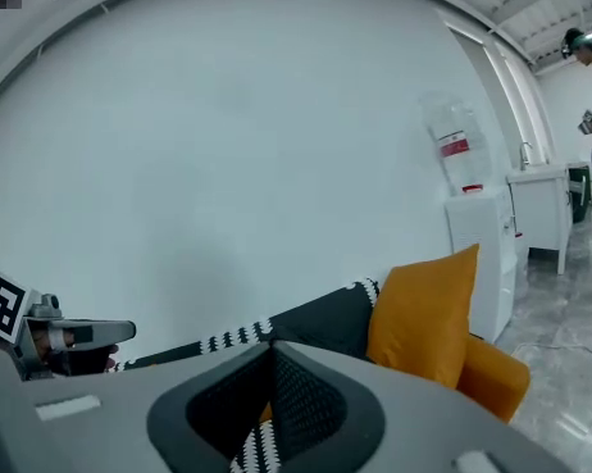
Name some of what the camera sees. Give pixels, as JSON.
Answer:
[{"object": "red label", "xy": [454, 145]}]

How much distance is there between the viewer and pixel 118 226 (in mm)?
626

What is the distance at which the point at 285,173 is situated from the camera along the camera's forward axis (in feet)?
2.629

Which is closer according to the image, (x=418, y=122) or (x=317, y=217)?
(x=317, y=217)

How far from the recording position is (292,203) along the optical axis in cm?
81.2

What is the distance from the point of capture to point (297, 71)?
80.8cm

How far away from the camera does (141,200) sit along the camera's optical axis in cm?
65.2

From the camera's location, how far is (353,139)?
0.879 meters

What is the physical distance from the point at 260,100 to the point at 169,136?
1.390 ft

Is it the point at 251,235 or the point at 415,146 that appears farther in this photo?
the point at 415,146

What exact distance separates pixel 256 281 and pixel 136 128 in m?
0.864

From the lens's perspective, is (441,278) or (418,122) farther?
(418,122)

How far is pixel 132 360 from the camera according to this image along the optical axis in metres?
0.620

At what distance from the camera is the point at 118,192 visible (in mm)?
623

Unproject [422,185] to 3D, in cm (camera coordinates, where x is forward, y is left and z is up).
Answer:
(98.5, -70.0, 28.9)

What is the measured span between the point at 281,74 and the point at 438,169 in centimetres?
100.6

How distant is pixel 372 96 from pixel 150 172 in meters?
1.142

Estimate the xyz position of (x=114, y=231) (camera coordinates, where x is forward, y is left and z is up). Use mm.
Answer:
(621, 761, 36)
